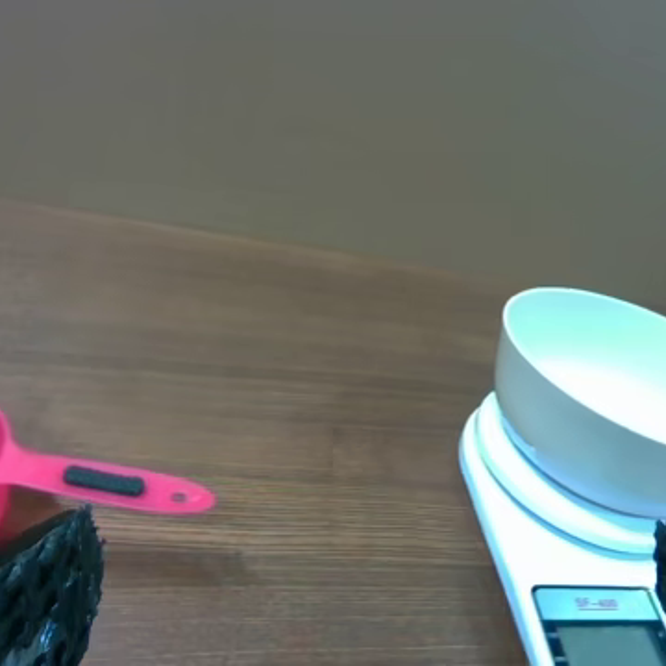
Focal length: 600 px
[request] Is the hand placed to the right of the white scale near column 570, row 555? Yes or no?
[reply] no
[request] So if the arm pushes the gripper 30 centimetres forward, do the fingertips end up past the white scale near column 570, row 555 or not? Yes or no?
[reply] yes
